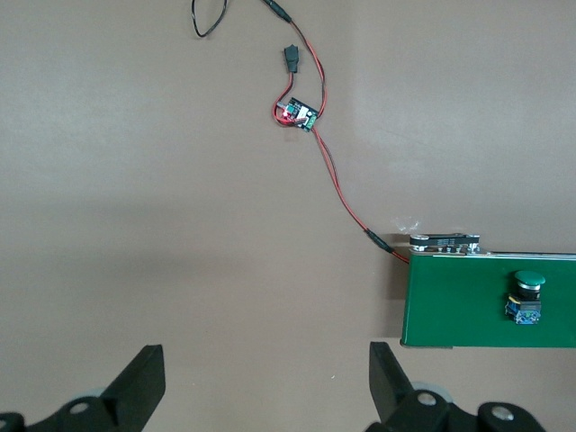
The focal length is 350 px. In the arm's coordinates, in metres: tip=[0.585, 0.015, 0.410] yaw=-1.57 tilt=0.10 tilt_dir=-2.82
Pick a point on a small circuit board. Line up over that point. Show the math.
Small circuit board: at (297, 112)
Going straight down, the gripper lands at: (276, 212)
Error right in the image ≈ 0.036 m
Error up in the image ≈ 0.159 m
Image right, in the arm's axes = (cos(yaw), sin(yaw)) = (cos(-1.57), sin(-1.57)) = (0.001, -1.000)
Image up, in the arm's axes = (-sin(yaw), cos(yaw)) = (1.000, 0.001)
Move = error right × image right + error up × image up = 0.036 × (0.001, -1.000) + 0.159 × (1.000, 0.001) = (0.159, -0.036) m
New position = tip + move = (0.585, 0.015) + (0.159, -0.036) = (0.744, -0.021) m
Length of the move = √(0.159² + (-0.036)²) = 0.163 m
Lined up already (within 0.02 m)? 0.163 ≥ 0.02, so no
